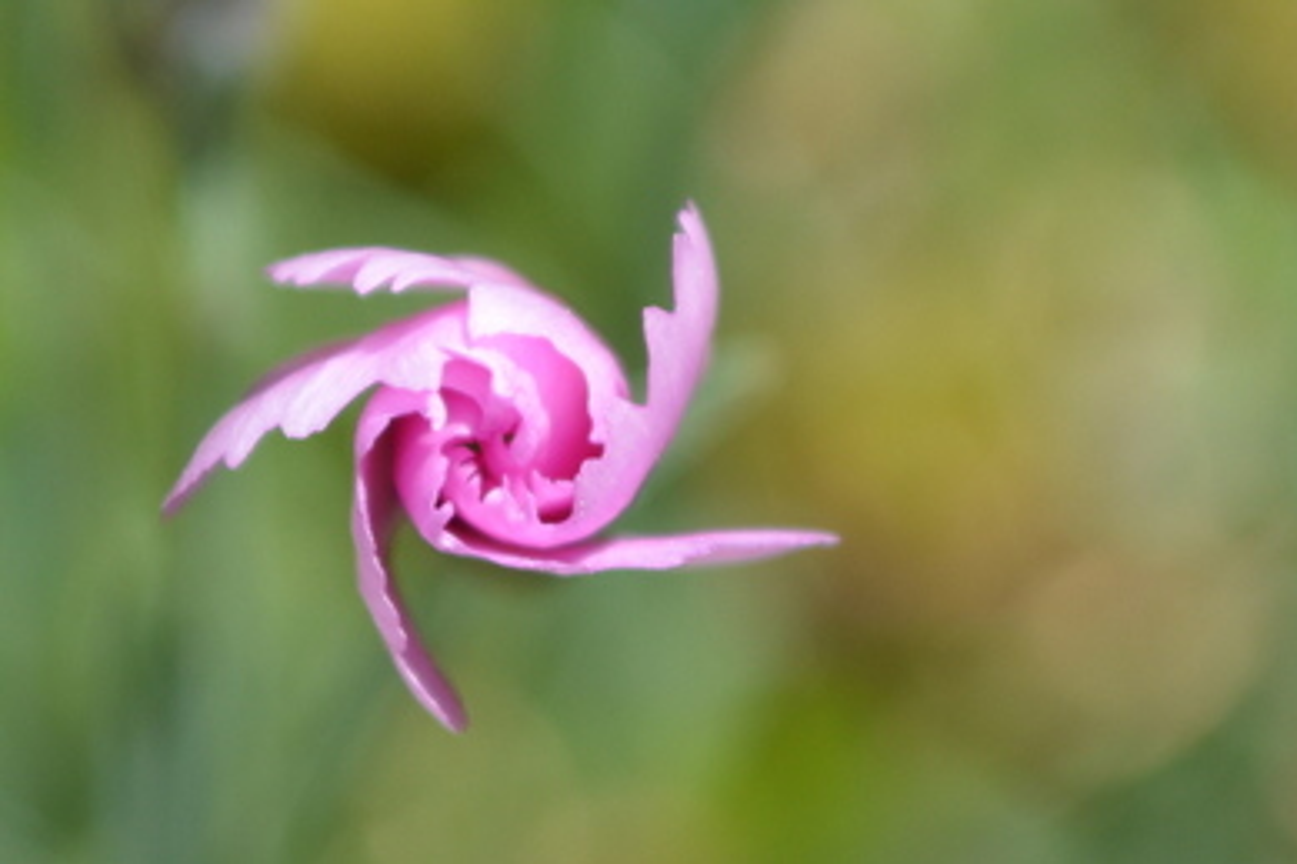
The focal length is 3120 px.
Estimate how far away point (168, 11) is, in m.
0.150
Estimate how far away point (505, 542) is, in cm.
12.8
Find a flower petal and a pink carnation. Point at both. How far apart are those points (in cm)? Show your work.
Flower petal: at (631, 552), depth ≈ 12.3 cm
Pink carnation: at (491, 428), depth ≈ 13.0 cm
Offset in the image plane ≈ 0.8 cm
Depth offset = 13.0 − 12.3 = 0.7 cm
Straight-line distance = √(offset in the image plane² + depth offset²) = √(0.8² + 0.7²) = 1.1 cm
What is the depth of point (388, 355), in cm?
12.7
